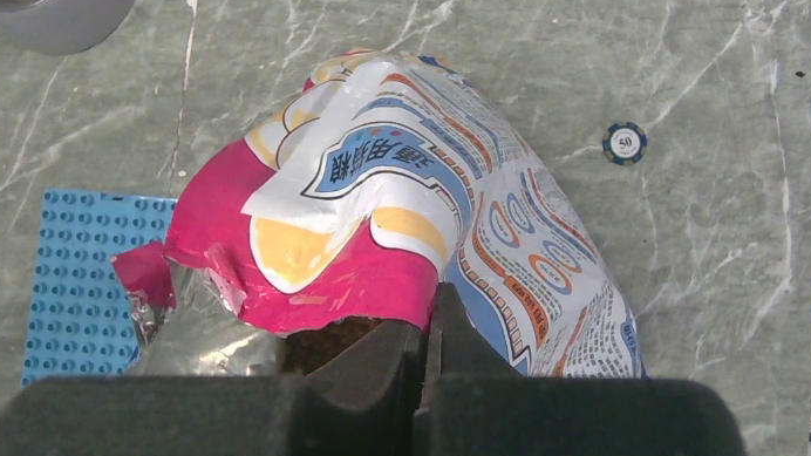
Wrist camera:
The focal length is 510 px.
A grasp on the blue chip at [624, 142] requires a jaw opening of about 0.039m.
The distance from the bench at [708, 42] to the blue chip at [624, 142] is 0.124m.
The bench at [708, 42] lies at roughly 0.468m from the camera.
